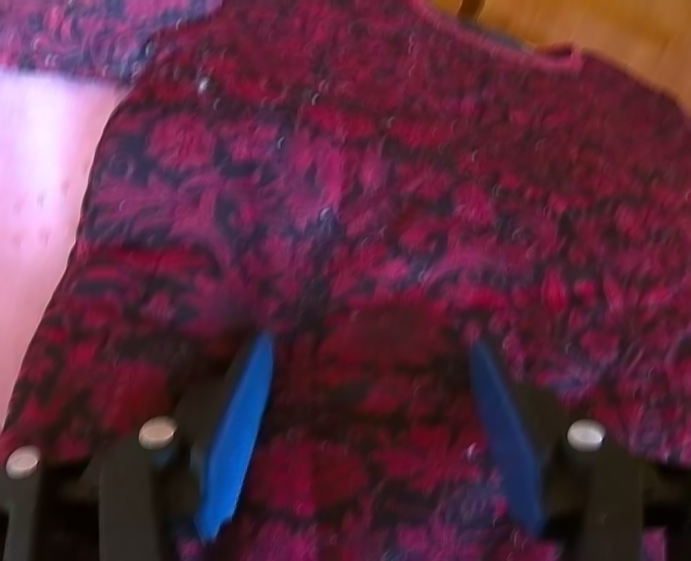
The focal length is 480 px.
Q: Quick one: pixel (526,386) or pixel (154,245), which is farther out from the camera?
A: pixel (154,245)
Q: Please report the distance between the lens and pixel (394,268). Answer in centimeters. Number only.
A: 14.8
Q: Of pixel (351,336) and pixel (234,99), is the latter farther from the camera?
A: yes
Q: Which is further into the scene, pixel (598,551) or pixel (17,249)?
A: pixel (17,249)
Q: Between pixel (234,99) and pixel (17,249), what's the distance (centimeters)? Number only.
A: 9.5
